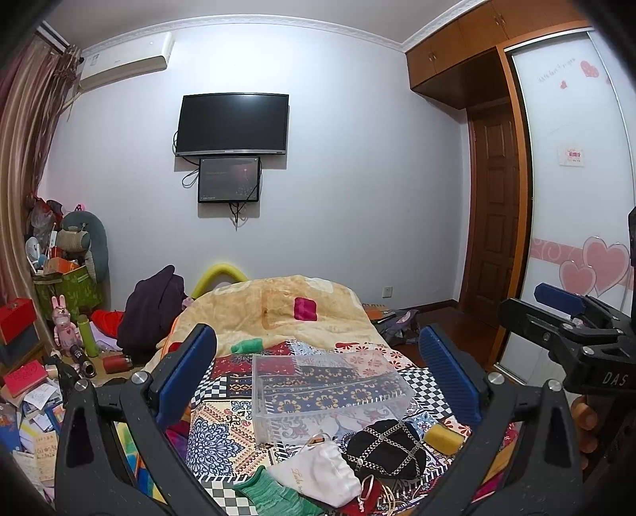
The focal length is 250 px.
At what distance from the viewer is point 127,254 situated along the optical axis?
1331 mm

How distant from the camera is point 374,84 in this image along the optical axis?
5.234 feet

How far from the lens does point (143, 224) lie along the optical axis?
1337 millimetres

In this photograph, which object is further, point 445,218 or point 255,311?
point 445,218

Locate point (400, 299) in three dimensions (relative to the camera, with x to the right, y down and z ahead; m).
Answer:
(0.723, 0.378, 2.046)

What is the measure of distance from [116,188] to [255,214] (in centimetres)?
106.5

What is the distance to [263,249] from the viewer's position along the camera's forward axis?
1.623 m

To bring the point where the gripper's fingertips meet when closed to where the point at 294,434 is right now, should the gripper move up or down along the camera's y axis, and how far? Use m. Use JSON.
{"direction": "down", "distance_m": 0.232}

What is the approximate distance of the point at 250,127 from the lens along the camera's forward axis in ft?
4.445

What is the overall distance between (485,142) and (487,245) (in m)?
0.969

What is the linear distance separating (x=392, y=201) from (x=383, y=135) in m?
0.535

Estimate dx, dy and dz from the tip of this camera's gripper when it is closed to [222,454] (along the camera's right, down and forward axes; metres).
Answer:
(-0.141, 0.255, 0.117)

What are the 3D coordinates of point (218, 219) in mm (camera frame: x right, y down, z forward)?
(-653, -241, 1496)

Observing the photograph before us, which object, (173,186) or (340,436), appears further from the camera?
(173,186)

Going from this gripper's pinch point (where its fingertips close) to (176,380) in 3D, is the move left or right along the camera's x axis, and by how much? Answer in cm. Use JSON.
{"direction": "left", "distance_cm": 5.3}

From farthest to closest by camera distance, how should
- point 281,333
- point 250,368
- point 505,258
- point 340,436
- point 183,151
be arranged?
point 505,258 → point 183,151 → point 281,333 → point 250,368 → point 340,436

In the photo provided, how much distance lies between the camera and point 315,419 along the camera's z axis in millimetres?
291

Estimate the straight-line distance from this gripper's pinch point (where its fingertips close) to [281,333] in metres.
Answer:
0.642

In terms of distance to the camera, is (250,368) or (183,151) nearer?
(250,368)

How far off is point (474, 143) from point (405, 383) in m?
2.387

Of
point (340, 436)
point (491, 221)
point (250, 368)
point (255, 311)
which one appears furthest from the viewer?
point (491, 221)

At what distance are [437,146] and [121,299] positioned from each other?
2900 mm

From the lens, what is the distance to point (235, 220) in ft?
5.016

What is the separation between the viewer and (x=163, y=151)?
1.284 meters

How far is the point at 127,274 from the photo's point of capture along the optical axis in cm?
135.2

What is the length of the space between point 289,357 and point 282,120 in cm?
146.1

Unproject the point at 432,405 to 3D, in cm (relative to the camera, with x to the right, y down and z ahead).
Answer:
(22.6, 29.6, 38.3)
